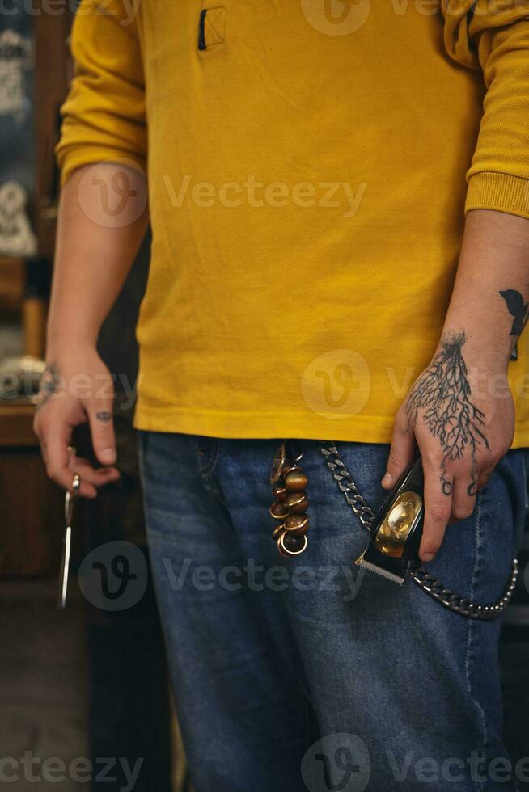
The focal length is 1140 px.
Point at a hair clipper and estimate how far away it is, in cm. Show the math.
Position in the image: (398, 529)
Endpoints: (383, 576), (419, 457)
Apparent size = sqrt((419 - 383)^2 + (576 - 457)^2) = 124 px
True size ≈ 9.1 cm
Distance = focal length * true size / apparent size = 1140 * 9.1 / 124 = 83.7 cm
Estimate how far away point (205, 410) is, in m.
0.96
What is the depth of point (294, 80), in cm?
91.6
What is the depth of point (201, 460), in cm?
98.0
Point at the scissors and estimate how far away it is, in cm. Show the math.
Position in the image: (67, 538)
Endpoints: (61, 608), (74, 451)
Apparent size = sqrt((74 - 61)^2 + (608 - 451)^2) = 158 px
True size ≈ 15.0 cm
Distance = focal length * true size / apparent size = 1140 * 15.0 / 158 = 108.2 cm
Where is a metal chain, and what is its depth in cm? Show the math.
Position in the image: (420, 571)
Endpoints: (321, 450), (493, 618)
Apparent size = sqrt((493 - 321)^2 + (618 - 450)^2) = 240 px
True size ≈ 18.6 cm
Distance = focal length * true size / apparent size = 1140 * 18.6 / 240 = 88.3 cm
